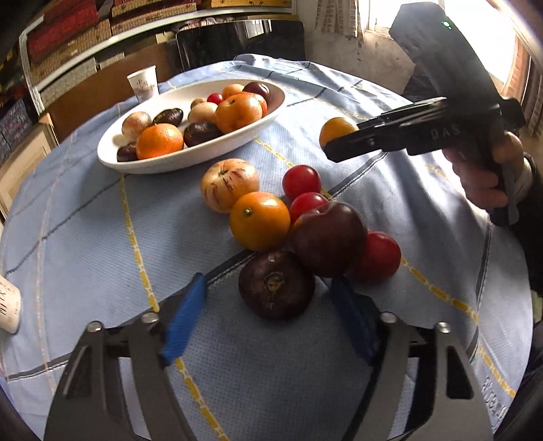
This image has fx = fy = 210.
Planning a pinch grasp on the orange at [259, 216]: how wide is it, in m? 0.036
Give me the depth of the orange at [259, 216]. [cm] 11.4
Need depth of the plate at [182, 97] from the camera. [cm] 29.5
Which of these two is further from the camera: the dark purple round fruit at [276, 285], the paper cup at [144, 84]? paper cup
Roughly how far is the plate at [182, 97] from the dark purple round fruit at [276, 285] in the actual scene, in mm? 354
